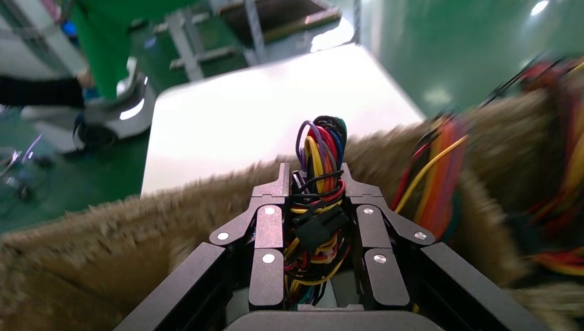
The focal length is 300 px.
the point at column 3, row 137 camera distance (cm) ... 201
the point at column 180, row 107 camera range (cm) ... 78
camera depth of the point at column 73, row 171 (cm) ... 171
nearer the camera, the point at column 133, row 143 or the point at column 222, row 167 ... point at column 222, row 167
